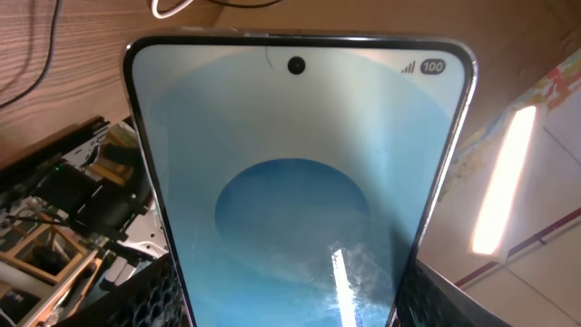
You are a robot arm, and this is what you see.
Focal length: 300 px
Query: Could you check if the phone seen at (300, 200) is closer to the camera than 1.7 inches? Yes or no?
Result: no
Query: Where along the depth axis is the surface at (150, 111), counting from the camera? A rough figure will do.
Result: Estimated at 7 centimetres.
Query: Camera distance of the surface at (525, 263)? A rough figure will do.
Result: Looks like 222 centimetres.
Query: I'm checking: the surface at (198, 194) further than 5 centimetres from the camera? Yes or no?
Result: yes
